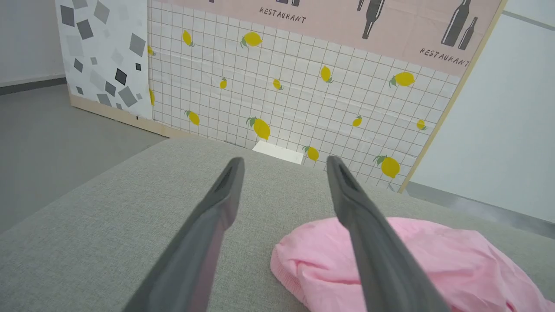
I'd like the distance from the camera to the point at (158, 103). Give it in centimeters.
~103.1 cm.
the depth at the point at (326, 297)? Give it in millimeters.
~175 mm.
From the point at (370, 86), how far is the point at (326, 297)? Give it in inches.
~30.9 in.
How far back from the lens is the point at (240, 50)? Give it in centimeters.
~84.4 cm.
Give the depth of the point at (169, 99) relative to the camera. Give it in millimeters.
~1005 mm.
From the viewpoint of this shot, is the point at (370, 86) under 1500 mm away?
Yes.
